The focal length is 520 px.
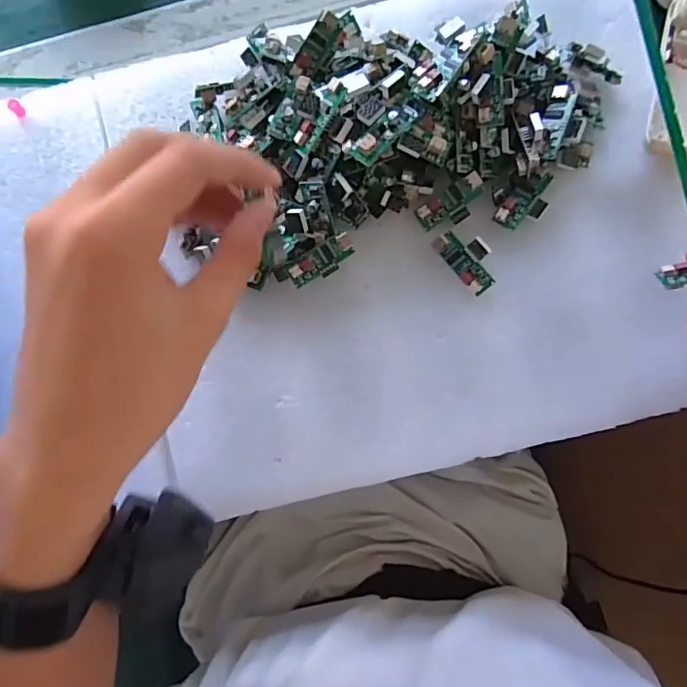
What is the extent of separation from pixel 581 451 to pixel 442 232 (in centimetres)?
32.2

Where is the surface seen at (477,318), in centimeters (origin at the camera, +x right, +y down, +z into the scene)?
(7.4, -1.5, 29.7)

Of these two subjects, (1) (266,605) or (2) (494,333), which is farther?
(1) (266,605)

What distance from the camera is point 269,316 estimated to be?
0.971 ft

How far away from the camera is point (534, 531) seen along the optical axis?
1.445ft

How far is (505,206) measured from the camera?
0.965 ft

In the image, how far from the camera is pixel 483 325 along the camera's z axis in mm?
297

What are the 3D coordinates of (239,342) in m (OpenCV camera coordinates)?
(-0.060, -0.001, 0.295)

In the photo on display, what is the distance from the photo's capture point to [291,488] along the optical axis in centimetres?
29.6

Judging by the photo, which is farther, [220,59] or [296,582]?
[296,582]

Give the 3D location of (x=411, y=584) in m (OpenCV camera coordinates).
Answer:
(0.046, 0.169, 0.383)

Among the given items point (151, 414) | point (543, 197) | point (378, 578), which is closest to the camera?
point (151, 414)

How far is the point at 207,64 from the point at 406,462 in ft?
0.867

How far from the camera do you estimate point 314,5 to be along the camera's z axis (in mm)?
345

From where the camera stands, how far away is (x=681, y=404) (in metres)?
0.299

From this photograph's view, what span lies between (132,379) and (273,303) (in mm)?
120

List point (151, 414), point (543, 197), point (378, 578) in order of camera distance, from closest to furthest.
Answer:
point (151, 414), point (543, 197), point (378, 578)

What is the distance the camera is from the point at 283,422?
298 millimetres

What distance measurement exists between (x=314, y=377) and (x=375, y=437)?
48 mm

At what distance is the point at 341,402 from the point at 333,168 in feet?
0.425

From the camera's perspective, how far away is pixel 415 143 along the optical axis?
0.259 metres

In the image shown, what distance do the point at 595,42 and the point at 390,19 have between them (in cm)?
12.2

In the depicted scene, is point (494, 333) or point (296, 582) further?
point (296, 582)
